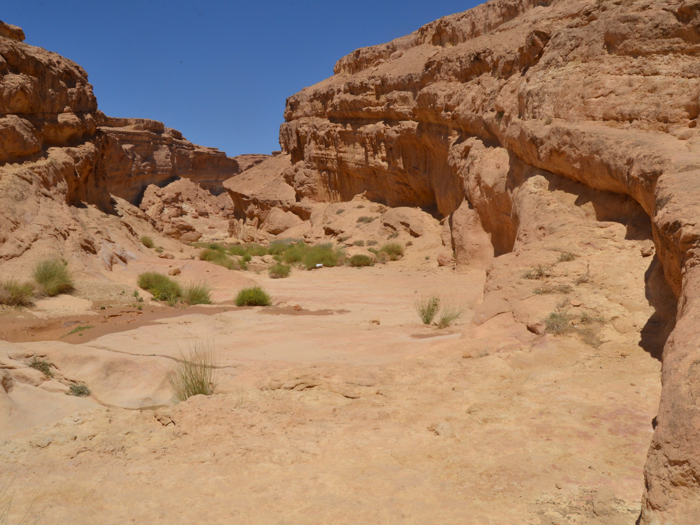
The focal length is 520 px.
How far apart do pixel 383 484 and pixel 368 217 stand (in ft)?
70.6

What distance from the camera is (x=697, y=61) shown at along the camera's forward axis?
25.6ft

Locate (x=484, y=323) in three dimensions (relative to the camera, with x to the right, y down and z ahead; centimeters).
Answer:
(157, 71, 599)

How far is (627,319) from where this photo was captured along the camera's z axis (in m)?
5.20

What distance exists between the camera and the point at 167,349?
6170 mm

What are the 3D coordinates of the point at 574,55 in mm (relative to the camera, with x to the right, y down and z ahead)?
(4354, -4010, 9913)

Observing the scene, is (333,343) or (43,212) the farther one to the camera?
(43,212)

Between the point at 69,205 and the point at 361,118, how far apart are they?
50.1 ft

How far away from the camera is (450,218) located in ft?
60.6

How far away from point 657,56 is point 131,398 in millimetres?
9124

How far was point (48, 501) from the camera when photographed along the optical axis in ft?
9.42

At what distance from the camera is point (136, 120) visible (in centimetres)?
4610

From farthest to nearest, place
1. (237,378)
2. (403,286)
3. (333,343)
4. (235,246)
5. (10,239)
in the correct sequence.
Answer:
(235,246) → (403,286) → (10,239) → (333,343) → (237,378)

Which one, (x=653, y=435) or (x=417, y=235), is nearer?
(x=653, y=435)

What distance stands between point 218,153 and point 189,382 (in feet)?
167

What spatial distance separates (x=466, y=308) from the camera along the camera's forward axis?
9.33 metres

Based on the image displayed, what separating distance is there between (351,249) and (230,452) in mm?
17126

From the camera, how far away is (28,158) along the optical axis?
13.3 m

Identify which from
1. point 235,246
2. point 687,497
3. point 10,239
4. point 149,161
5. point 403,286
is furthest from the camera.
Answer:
point 149,161

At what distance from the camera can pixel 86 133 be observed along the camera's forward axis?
16538 mm

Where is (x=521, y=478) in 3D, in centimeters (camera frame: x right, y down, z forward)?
(100, 126, 298)

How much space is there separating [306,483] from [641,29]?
9.18 meters

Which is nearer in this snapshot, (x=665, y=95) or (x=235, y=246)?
(x=665, y=95)
